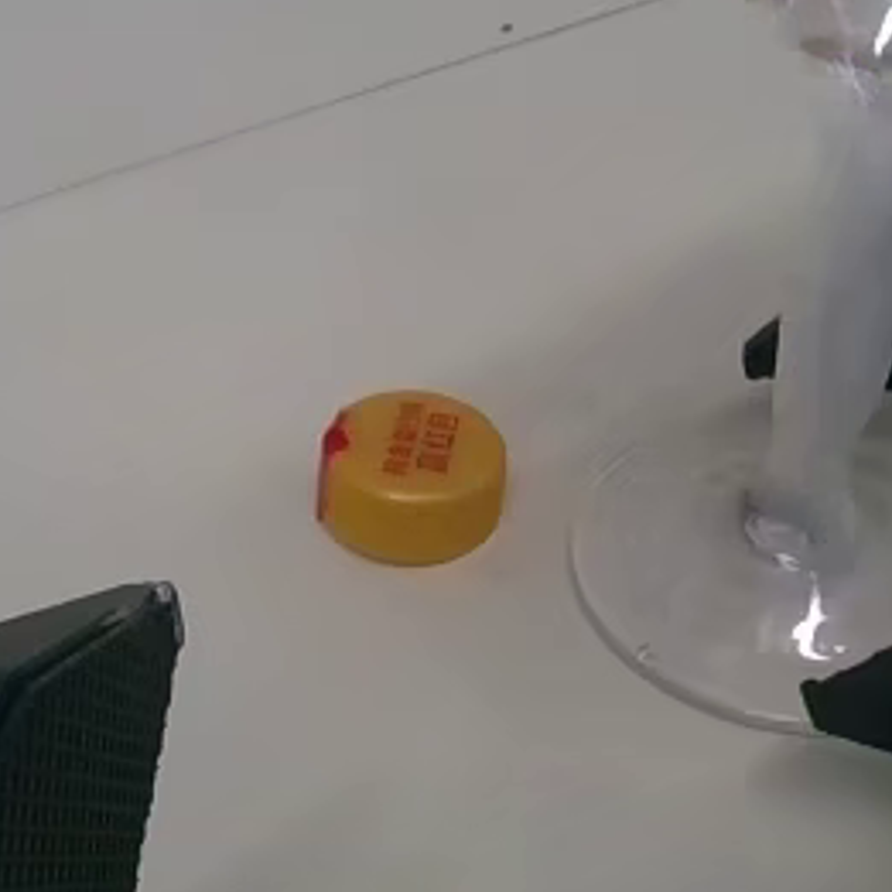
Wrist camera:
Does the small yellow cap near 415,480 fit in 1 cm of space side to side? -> No.
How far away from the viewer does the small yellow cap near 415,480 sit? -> Roughly 20.7 cm from the viewpoint.
